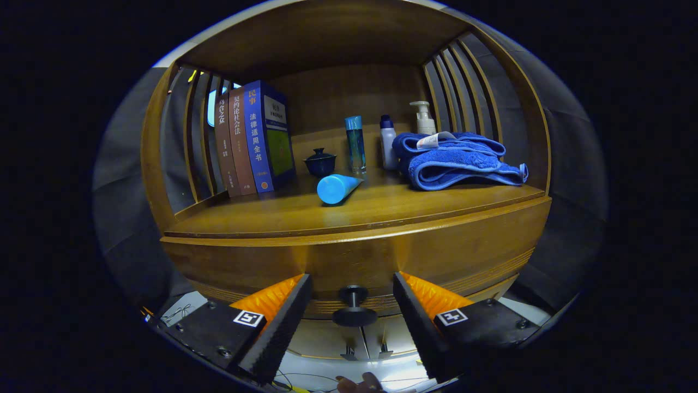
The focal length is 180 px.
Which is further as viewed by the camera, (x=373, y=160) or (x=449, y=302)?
(x=373, y=160)

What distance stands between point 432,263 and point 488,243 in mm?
62

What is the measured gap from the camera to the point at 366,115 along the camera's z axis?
427mm

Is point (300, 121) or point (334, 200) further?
point (300, 121)

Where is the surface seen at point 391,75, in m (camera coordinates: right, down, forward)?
(0.112, -0.422, 0.373)

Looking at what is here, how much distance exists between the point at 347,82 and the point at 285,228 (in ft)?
1.583

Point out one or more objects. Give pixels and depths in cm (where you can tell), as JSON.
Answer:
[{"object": "knob", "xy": [354, 307]}, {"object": "countertop", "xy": [305, 209], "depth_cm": 18.4}, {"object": "tube", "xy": [336, 188], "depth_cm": 18.4}, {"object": "cabinet", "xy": [349, 257], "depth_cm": 12.5}, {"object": "tall bottle", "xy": [355, 143], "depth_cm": 36.6}, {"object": "pump bottle", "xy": [423, 118], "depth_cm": 35.1}]

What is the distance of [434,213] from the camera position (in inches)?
5.33

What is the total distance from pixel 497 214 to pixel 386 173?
25.3 cm

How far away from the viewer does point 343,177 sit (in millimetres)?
198

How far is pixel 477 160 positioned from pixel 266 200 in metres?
0.299

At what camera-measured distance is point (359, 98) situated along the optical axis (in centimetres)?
40.7

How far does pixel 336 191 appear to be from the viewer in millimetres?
185

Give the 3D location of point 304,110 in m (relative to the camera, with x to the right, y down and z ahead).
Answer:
(-0.135, -0.299, 0.421)

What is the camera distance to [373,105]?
414 mm

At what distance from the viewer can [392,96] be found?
1.316 feet

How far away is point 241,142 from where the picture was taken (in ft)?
0.927

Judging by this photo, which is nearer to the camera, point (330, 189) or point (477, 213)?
point (477, 213)
